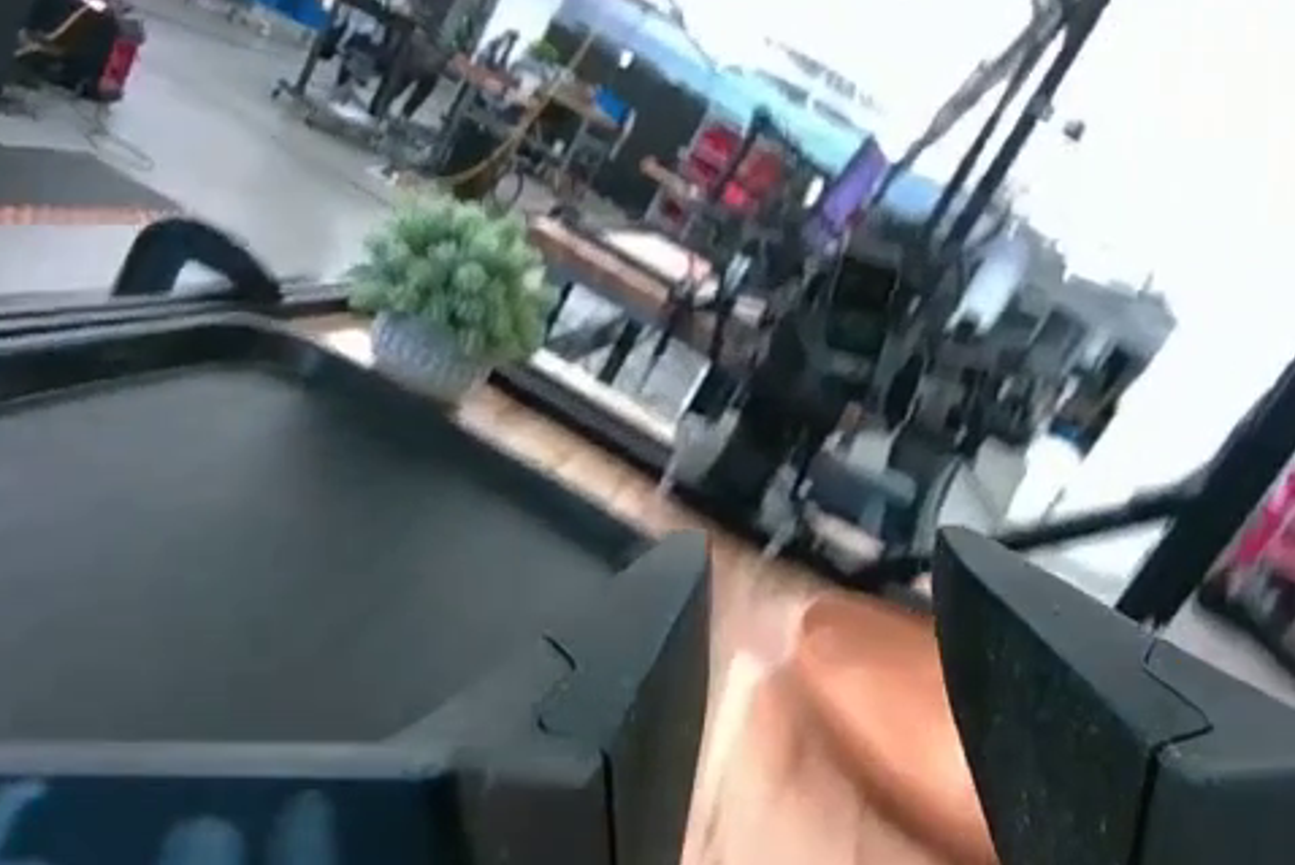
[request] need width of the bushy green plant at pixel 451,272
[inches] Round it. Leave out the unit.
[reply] 5
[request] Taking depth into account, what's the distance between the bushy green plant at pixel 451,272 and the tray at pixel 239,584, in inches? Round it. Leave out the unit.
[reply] 12
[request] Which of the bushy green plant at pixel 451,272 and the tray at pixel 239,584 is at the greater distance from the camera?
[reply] bushy green plant
